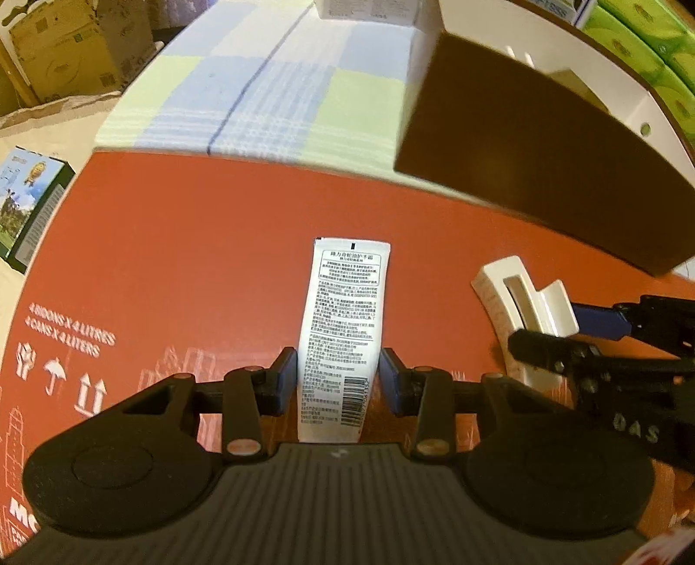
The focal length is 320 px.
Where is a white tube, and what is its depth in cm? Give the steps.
Pixel: (343, 330)
Edges: (299, 337), (381, 345)
Size in pixels = √((381 − 299)² + (345 − 337)²) = 82 px
Real size ≈ 4.1 cm
Distance = focal length × real size ÷ size in pixels = 320 × 4.1 ÷ 82 = 16.0 cm
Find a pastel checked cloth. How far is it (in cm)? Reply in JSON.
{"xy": [269, 96], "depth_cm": 25.4}
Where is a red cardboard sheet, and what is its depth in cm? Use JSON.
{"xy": [196, 270], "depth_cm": 18.8}
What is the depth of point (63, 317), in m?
0.161
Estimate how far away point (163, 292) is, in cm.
17.9
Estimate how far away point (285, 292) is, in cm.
18.9
